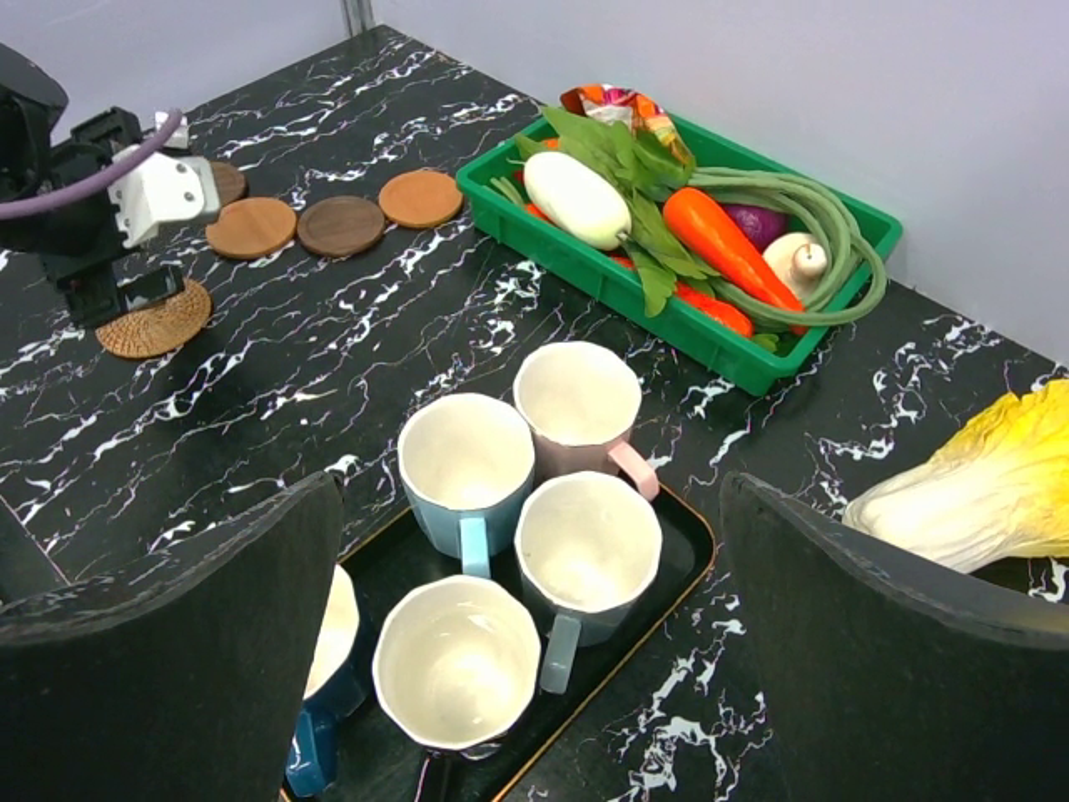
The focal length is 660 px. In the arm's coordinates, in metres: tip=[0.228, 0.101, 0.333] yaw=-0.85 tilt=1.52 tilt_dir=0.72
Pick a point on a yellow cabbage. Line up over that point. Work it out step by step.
Yellow cabbage: at (986, 502)
Spot straight below the gripper: (521, 708)
Offset right in the image ≈ 0.310 m
Offset up in the image ≈ 0.138 m
Image right, in the arm's axes = (cos(yaw), sin(yaw)) = (cos(-0.85), sin(-0.85)) = (0.660, -0.751)
Image up, in the arm's axes = (-sin(yaw), cos(yaw)) = (0.751, 0.660)
Move = offset right × image right + offset up × image up = 0.310 × (0.660, -0.751) + 0.138 × (0.751, 0.660) = (0.308, -0.142) m
Goal = tip + move = (0.228, 0.101) + (0.308, -0.142) = (0.536, -0.041) m
Distance to move = √(0.308² + (-0.142)²) = 0.339 m
Lined up already (within 0.02 m)? 0.339 ≥ 0.02, so no
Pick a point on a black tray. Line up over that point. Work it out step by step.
Black tray: at (395, 560)
Spot straight below the gripper: (521, 708)
Offset right in the image ≈ -0.092 m
Offset up in the image ≈ 0.123 m
Image right, in the arm's axes = (cos(yaw), sin(yaw)) = (cos(-0.85), sin(-0.85)) = (0.660, -0.751)
Image up, in the arm's axes = (-sin(yaw), cos(yaw)) = (0.751, 0.660)
Move = offset right × image right + offset up × image up = -0.092 × (0.660, -0.751) + 0.123 × (0.751, 0.660) = (0.032, 0.150) m
Goal = tip + move = (0.228, 0.101) + (0.032, 0.150) = (0.260, 0.251) m
Distance to move = √(0.032² + 0.150²) = 0.153 m
Lined up already (within 0.02 m)? 0.153 ≥ 0.02, so no
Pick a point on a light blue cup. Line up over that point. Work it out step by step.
Light blue cup: at (465, 450)
Spot straight below the gripper: (521, 708)
Offset right in the image ≈ -0.038 m
Offset up in the image ≈ 0.160 m
Image right, in the arm's axes = (cos(yaw), sin(yaw)) = (cos(-0.85), sin(-0.85)) = (0.660, -0.751)
Image up, in the arm's axes = (-sin(yaw), cos(yaw)) = (0.751, 0.660)
Move = offset right × image right + offset up × image up = -0.038 × (0.660, -0.751) + 0.160 × (0.751, 0.660) = (0.095, 0.134) m
Goal = tip + move = (0.228, 0.101) + (0.095, 0.134) = (0.323, 0.235) m
Distance to move = √(0.095² + 0.134²) = 0.164 m
Lined up already (within 0.02 m)? 0.164 ≥ 0.02, so no
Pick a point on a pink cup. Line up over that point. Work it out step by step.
Pink cup: at (577, 393)
Spot straight below the gripper: (521, 708)
Offset right in the image ≈ 0.035 m
Offset up in the image ≈ 0.205 m
Image right, in the arm's axes = (cos(yaw), sin(yaw)) = (cos(-0.85), sin(-0.85)) = (0.660, -0.751)
Image up, in the arm's axes = (-sin(yaw), cos(yaw)) = (0.751, 0.660)
Move = offset right × image right + offset up × image up = 0.035 × (0.660, -0.751) + 0.205 × (0.751, 0.660) = (0.177, 0.109) m
Goal = tip + move = (0.228, 0.101) + (0.177, 0.109) = (0.405, 0.210) m
Distance to move = √(0.177² + 0.109²) = 0.208 m
Lined up already (within 0.02 m)? 0.208 ≥ 0.02, so no
